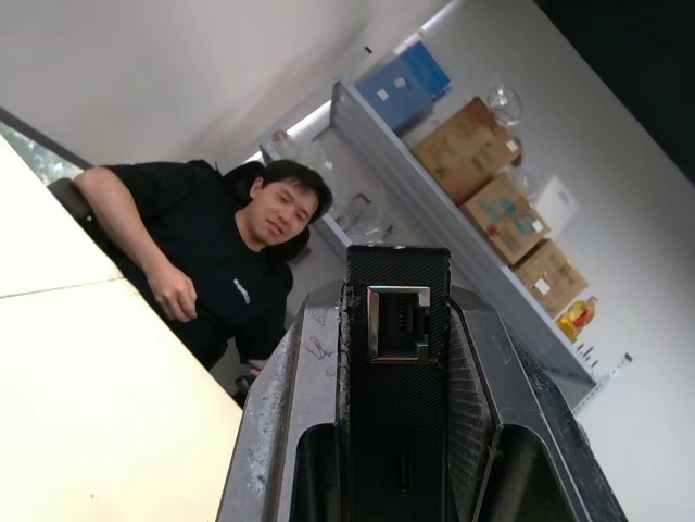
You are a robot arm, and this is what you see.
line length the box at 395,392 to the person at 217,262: 981 mm
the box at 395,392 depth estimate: 82 mm
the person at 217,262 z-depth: 1011 mm
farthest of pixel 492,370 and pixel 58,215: Pixel 58,215
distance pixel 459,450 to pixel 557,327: 1444 mm
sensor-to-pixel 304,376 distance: 67 mm
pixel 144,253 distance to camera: 862 mm
